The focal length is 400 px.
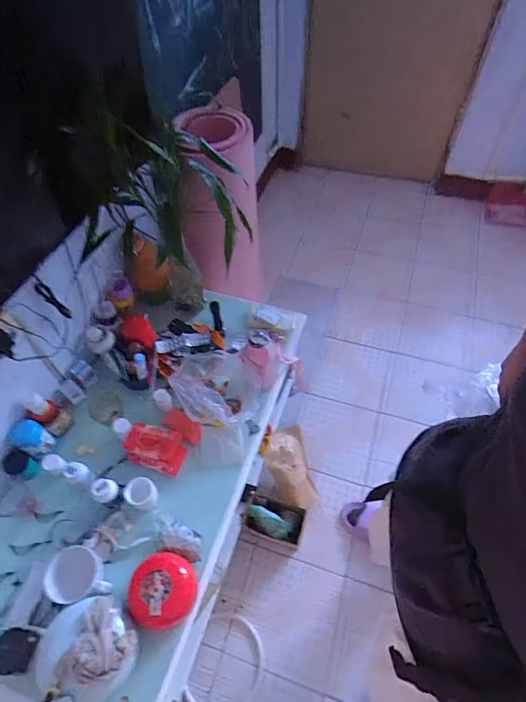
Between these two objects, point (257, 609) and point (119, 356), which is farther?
point (257, 609)

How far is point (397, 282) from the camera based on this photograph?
180.5 centimetres

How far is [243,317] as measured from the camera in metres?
1.365

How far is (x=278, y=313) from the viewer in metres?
1.224

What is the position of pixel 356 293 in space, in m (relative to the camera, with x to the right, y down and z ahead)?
(0.410, -0.253, 1.771)

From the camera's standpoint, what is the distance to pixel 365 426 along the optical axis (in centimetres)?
152.4

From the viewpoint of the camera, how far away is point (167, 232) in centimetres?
106.6

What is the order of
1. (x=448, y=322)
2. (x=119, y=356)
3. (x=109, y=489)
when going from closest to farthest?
(x=109, y=489) < (x=119, y=356) < (x=448, y=322)

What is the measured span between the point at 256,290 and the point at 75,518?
1.142 meters

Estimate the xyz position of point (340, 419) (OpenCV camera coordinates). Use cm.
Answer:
(29.6, 26.3, 154.5)

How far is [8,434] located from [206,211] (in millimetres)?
731

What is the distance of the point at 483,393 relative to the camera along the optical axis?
4.970 feet

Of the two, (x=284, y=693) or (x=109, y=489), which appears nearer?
(x=109, y=489)

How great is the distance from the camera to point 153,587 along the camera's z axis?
2.602 feet

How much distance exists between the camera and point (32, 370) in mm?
951

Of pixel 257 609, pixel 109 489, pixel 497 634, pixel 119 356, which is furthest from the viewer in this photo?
pixel 257 609

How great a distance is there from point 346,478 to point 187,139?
3.746 feet

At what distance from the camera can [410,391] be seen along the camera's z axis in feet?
5.209

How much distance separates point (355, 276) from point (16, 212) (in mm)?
1299

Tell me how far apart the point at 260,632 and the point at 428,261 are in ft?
5.217

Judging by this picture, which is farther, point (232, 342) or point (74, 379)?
point (232, 342)

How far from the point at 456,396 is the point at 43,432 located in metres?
1.390

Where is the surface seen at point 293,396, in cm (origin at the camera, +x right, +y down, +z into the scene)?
(11.9, 17.8, 158.8)
